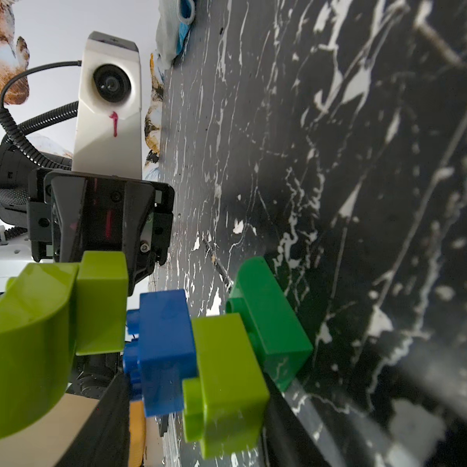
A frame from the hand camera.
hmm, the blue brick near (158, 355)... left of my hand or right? left
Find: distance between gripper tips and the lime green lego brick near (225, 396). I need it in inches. approx. 1.3 in
